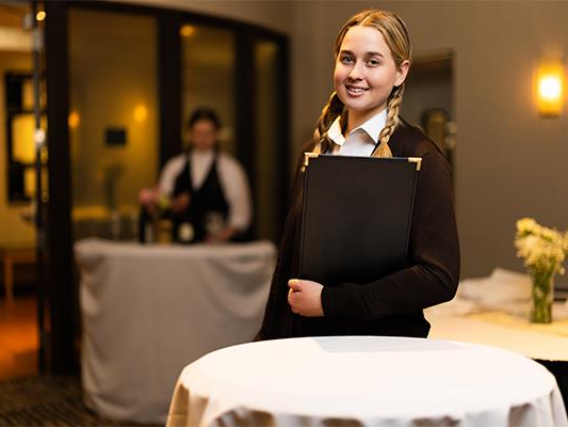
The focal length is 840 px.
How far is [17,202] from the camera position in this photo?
6415mm

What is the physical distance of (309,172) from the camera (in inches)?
68.8

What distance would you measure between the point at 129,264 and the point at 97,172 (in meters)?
1.48

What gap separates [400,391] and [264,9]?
5.29 metres

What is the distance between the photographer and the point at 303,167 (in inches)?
79.4

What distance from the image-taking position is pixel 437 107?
4.95 meters

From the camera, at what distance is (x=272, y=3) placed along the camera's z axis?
6453mm

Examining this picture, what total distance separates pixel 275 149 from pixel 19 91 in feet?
6.71

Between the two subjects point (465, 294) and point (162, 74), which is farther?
point (162, 74)

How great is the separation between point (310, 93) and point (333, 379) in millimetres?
5141

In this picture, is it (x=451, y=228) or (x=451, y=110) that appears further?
(x=451, y=110)

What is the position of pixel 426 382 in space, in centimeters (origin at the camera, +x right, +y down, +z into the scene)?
(25, 30, 149)

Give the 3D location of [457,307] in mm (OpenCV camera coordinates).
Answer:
(658, 357, 3182)

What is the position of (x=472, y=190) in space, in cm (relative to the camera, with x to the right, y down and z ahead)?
(100, -12, 447)

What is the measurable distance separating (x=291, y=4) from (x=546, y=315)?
13.9ft

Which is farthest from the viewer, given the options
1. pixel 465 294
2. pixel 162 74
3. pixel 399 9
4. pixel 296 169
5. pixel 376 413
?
pixel 162 74

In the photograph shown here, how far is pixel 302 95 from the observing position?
21.8 ft

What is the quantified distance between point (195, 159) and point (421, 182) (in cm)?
351

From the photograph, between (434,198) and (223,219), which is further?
(223,219)

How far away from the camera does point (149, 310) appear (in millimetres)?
4201

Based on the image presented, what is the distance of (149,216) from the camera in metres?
4.57

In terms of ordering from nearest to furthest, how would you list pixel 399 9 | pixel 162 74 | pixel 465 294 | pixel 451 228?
pixel 451 228
pixel 465 294
pixel 399 9
pixel 162 74

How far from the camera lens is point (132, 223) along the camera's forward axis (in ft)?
18.6
